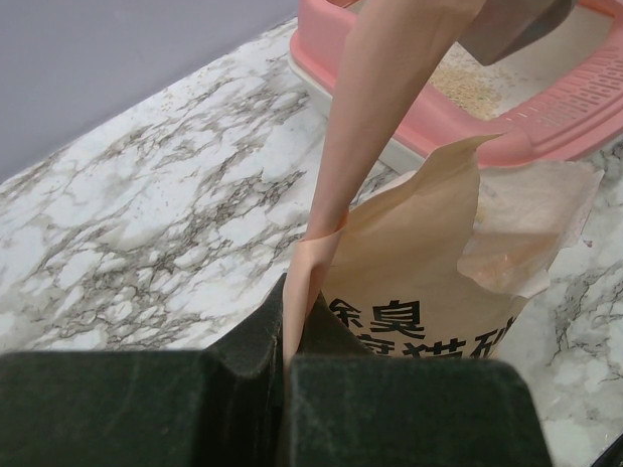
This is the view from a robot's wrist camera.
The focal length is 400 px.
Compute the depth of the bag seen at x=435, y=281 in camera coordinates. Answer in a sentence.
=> The bag seen at x=435, y=281 is at a depth of 14.9 centimetres.
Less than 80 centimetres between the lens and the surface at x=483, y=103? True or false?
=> True
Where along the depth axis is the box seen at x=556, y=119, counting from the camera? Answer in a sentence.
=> From the viewpoint of this photo, the box seen at x=556, y=119 is 31.8 centimetres away.
